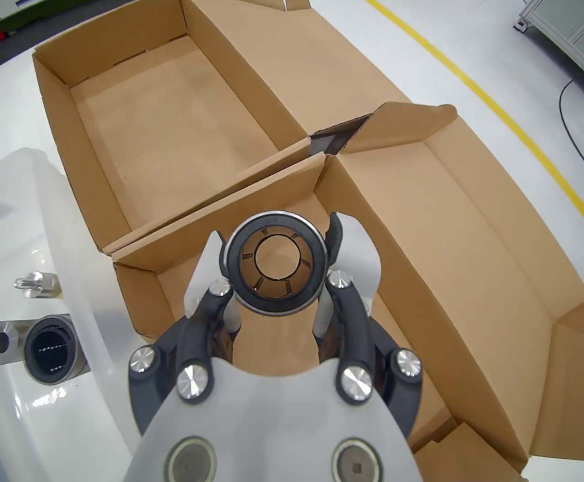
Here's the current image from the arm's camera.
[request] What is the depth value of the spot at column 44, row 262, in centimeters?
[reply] The spot at column 44, row 262 sits about 23.6cm away.
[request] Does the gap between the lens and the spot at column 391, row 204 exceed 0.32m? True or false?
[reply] false
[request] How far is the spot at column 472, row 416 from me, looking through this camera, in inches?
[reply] Estimated at 7.2in.
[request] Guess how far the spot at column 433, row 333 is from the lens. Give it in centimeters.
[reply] It's roughly 19.3cm from the lens.
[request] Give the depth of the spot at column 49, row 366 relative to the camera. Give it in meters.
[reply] Depth: 0.155m.
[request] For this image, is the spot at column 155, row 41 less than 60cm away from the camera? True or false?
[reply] true
